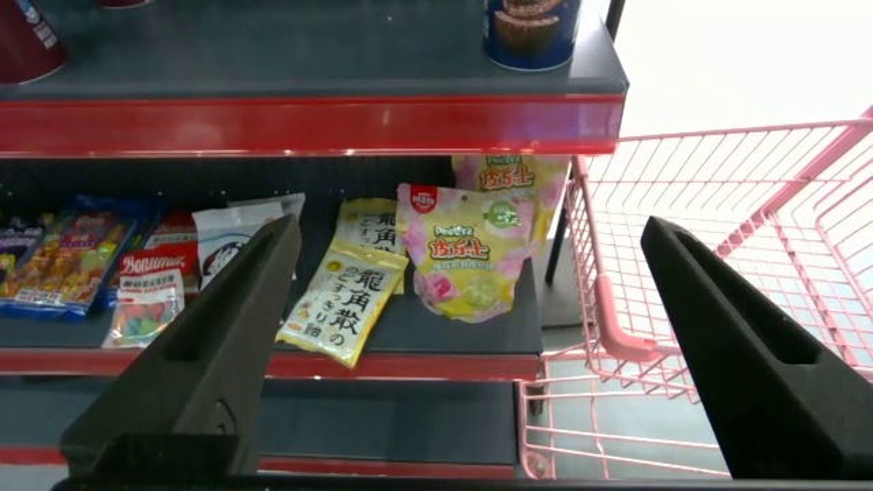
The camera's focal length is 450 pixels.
Operator: For someone being photographed and looking back at this camera, is the maroon canister on their right or left?
Robot: right
Operator: Compared with the maroon canister, which side edge of the frame is the yellow packet at x=334, y=314 closer to, left or right?
Robot: right
Operator: After turning the picture upside down, would the yellow packet at x=334, y=314 end up nearer the top edge than the maroon canister?
Robot: yes
Operator: Trimming the image from the bottom edge upward, which of the maroon canister or the yellow packet at x=334, y=314 stays visible longer?
Robot: the maroon canister
